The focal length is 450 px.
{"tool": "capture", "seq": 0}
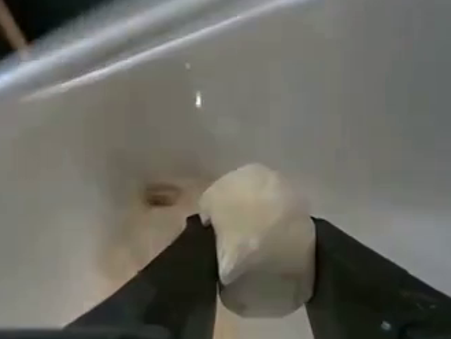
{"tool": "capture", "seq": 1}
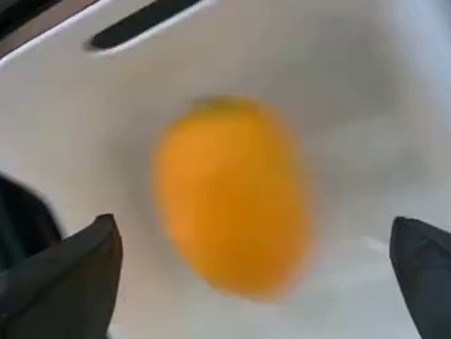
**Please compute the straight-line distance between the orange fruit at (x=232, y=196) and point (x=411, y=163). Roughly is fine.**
Approximately 3 inches.

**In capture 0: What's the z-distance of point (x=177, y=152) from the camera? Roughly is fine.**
Approximately 6 inches.

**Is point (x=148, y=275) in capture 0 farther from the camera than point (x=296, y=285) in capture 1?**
No.

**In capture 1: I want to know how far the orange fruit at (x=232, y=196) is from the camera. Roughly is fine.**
Approximately 6 inches.

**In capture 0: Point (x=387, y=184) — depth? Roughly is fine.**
Approximately 5 inches.

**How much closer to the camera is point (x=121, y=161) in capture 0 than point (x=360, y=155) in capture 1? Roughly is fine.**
2 inches.

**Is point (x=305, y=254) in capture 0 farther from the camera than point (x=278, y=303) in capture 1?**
No.

